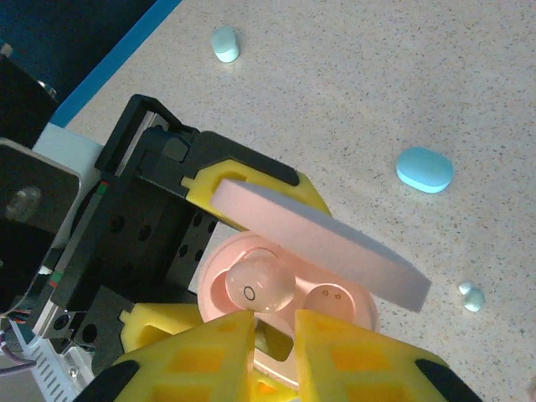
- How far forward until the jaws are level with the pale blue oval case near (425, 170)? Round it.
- 26 cm
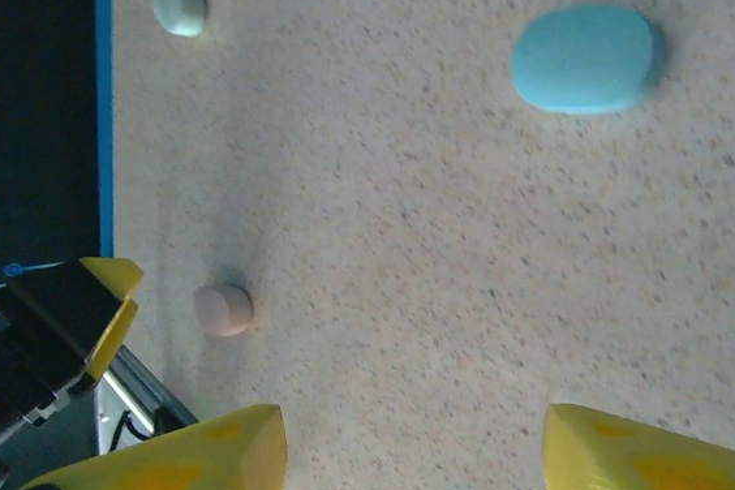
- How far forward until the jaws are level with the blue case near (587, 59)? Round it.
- 14 cm
